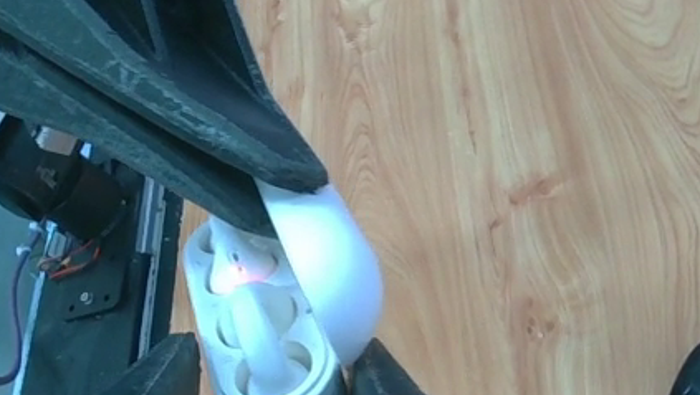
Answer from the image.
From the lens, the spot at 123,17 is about 15.1 cm away.
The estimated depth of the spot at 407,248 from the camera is 47.9 cm.
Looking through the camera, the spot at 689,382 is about 34.2 cm away.
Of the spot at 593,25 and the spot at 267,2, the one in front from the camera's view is the spot at 593,25.
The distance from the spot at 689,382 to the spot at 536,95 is 22.2 cm.
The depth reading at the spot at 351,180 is 53.2 cm.
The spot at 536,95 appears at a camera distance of 49.6 cm.
